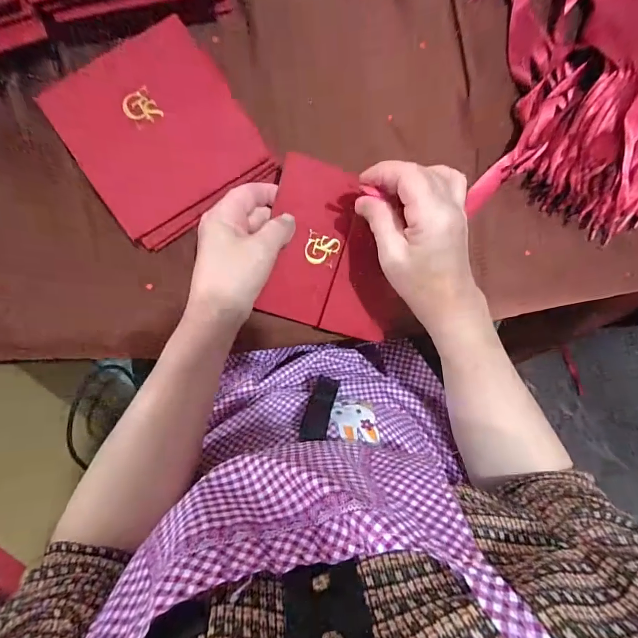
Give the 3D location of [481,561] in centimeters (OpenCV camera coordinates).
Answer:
(8.1, 12.1, 18.9)

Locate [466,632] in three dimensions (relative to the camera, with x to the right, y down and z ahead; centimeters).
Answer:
(6.4, 13.7, 16.4)

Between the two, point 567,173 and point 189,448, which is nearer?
point 189,448

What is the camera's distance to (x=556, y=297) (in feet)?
1.302

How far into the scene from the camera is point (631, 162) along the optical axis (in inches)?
15.02

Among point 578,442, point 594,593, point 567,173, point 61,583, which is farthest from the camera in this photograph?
point 578,442

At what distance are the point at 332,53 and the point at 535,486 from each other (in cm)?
43.5

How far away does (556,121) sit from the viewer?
38.9cm

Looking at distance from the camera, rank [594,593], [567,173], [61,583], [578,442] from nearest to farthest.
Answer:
[594,593] < [61,583] < [567,173] < [578,442]

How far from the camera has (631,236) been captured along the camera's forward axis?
0.395 meters

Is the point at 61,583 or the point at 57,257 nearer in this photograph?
the point at 61,583

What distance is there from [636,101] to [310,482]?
442 millimetres

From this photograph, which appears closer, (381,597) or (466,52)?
(381,597)

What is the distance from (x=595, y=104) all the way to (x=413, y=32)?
19.0 cm

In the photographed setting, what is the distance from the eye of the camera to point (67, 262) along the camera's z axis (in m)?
0.380

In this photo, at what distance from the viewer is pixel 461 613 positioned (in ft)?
0.557

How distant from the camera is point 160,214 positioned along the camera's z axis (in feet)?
1.128

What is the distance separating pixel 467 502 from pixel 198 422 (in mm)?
200

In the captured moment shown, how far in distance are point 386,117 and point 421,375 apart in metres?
0.269

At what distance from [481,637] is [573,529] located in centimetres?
12.1

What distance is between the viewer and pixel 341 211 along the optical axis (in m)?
0.346

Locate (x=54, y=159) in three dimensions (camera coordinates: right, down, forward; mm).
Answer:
(-247, -149, 371)

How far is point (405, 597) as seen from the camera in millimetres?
188
